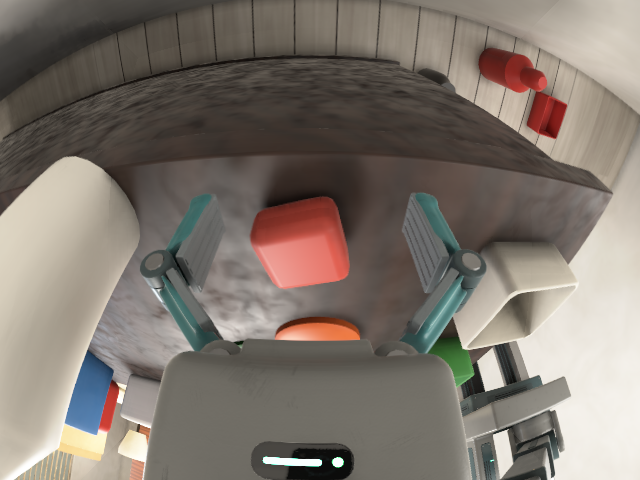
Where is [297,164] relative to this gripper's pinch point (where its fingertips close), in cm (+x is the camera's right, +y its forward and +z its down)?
(-0.8, 0.5, -2.5)

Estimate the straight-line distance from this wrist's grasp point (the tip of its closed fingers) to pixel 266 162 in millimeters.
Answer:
37

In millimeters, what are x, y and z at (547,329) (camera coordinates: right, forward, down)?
(1986, 1673, 781)

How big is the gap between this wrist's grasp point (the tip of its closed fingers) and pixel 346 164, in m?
0.031

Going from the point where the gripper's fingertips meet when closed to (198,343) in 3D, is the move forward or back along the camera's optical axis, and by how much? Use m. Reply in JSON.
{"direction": "back", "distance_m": 0.059}

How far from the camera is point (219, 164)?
0.138 metres

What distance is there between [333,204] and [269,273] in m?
0.055

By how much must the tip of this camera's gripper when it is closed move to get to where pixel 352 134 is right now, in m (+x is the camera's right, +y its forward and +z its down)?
(0.024, 0.021, -0.050)

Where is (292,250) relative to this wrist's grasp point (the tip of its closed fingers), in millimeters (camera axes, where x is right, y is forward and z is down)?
(-11, 6, 21)

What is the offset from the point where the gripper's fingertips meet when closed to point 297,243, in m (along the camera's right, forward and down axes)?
(-0.008, 0.003, 0.017)

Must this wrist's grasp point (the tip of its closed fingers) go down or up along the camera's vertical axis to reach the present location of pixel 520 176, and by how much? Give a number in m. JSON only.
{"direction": "up", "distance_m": 0.027}

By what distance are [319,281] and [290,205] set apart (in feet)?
0.159

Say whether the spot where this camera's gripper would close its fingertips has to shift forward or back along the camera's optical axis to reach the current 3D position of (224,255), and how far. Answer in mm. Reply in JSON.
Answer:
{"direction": "forward", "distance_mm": 52}

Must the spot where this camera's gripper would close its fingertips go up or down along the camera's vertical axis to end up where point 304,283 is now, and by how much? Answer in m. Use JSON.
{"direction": "down", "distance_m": 0.041}

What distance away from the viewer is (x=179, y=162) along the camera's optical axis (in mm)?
136

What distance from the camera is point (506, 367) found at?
0.857 m

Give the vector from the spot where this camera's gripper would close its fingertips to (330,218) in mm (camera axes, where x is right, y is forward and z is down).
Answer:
(9, 0, 4)

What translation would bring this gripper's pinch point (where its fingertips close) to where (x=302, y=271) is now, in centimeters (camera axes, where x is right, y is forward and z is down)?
(-0.6, 1.8, 3.3)

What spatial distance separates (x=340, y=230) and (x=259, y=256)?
1.85 inches

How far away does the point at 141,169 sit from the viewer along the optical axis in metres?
0.136
